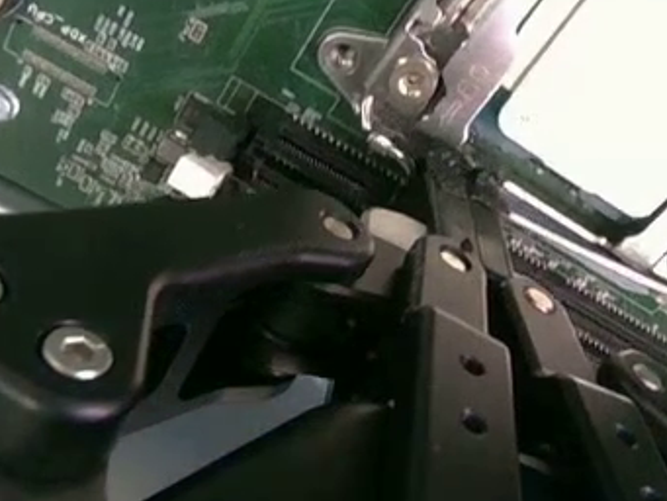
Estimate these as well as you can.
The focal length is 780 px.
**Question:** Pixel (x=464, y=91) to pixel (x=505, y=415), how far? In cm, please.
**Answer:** It comes to 7.2 centimetres.

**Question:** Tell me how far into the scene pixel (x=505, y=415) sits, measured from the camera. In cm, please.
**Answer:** 8.5 centimetres from the camera.

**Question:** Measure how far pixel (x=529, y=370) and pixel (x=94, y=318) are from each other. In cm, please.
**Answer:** Best guess: 5.8 centimetres.

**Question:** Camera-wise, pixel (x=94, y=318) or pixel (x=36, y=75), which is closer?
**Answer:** The closer one is pixel (x=94, y=318).

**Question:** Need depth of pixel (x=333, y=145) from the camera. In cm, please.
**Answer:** Pixel (x=333, y=145) sits about 15.5 centimetres away.

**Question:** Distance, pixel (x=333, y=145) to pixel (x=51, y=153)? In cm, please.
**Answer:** Best guess: 5.8 centimetres.

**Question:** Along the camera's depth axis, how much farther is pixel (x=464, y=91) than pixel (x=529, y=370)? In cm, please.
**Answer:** Around 3.5 centimetres, I think.

